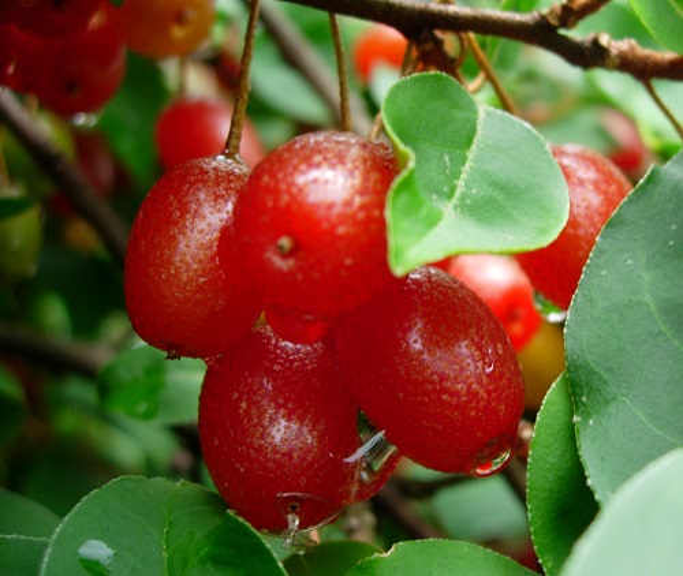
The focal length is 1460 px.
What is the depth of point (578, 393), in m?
0.106
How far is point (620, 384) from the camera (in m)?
0.105
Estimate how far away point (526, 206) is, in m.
0.103
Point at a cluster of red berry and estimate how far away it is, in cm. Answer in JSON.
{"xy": [316, 330], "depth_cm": 10.1}
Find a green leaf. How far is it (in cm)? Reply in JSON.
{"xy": [466, 176], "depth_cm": 10.3}
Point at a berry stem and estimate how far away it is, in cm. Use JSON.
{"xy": [340, 74], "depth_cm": 12.1}
